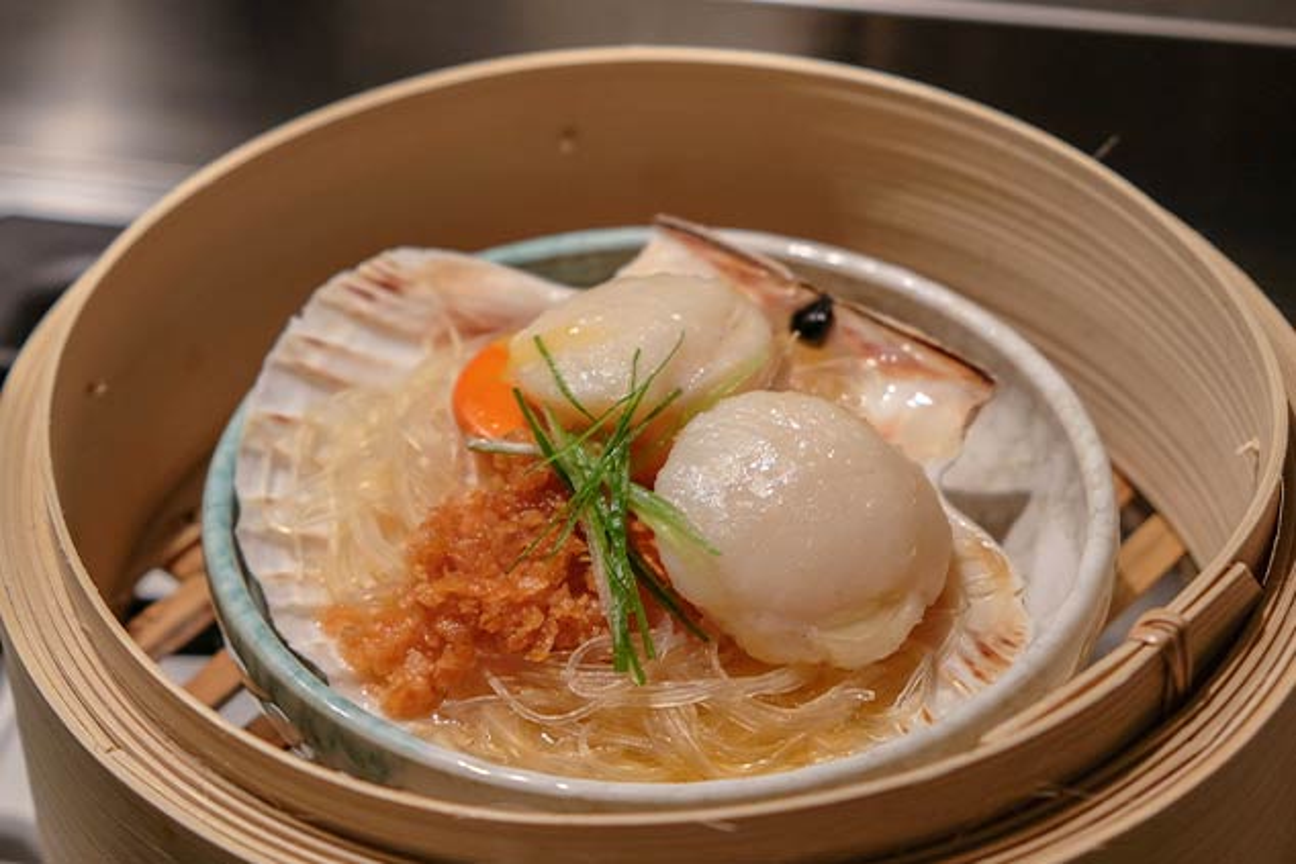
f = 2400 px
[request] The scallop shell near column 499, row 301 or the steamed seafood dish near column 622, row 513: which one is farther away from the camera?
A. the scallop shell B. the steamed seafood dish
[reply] A.
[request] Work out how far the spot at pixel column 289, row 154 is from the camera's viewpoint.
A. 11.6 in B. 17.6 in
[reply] B.
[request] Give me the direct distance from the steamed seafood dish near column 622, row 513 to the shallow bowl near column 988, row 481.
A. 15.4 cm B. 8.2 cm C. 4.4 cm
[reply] B.
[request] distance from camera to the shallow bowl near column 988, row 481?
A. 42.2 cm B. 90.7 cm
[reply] A.
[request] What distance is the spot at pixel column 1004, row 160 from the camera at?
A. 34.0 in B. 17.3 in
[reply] B.
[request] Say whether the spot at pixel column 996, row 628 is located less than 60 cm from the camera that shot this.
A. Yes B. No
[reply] A.
